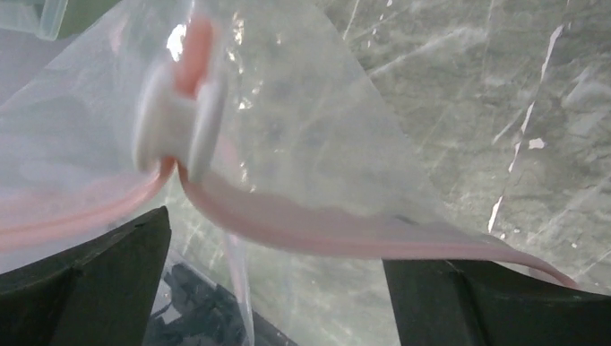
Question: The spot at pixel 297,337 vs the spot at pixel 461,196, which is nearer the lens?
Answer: The spot at pixel 461,196

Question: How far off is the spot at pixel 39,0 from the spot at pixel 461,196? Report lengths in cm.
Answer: 40.0 centimetres

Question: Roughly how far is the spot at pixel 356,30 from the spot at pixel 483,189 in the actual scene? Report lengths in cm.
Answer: 14.0 centimetres

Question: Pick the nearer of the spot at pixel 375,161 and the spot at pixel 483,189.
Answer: The spot at pixel 483,189

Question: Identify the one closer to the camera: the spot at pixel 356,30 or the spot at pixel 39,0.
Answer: The spot at pixel 356,30

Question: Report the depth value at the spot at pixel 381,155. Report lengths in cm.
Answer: 28.6 centimetres

